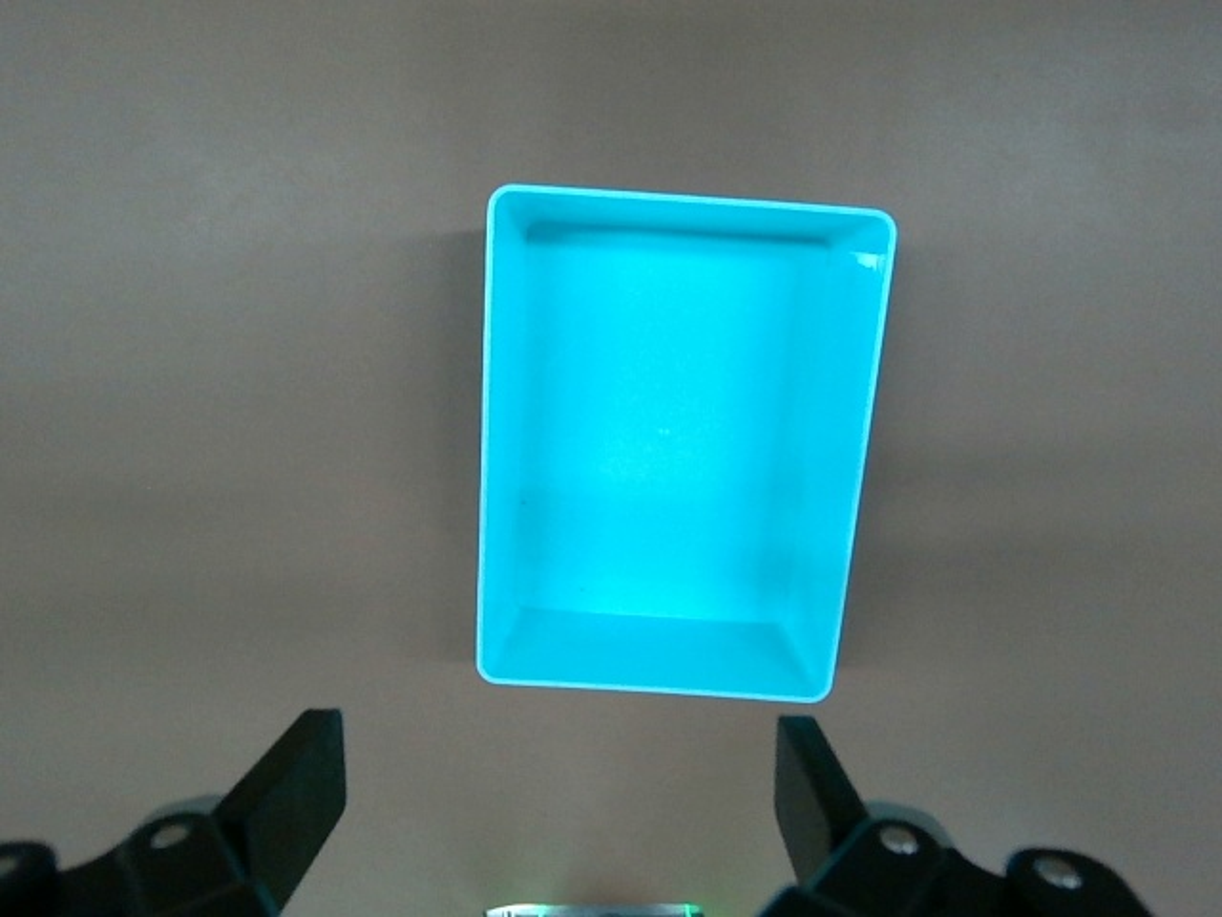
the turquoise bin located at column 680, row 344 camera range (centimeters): 53.4
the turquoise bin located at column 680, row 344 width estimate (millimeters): 235
